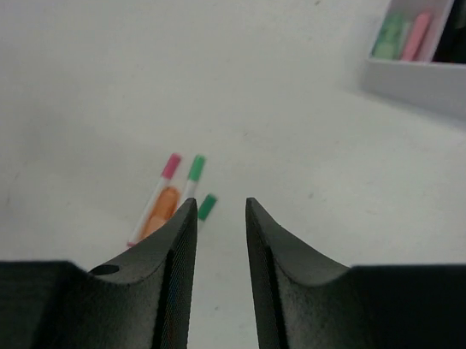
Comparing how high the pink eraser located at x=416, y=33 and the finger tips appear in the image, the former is higher.
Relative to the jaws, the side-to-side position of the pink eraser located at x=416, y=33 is 174 millimetres right.
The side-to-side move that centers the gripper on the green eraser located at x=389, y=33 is 158 millimetres right.
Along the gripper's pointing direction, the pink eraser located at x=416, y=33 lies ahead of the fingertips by 197 millimetres.
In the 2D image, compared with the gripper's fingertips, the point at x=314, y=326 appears lower.
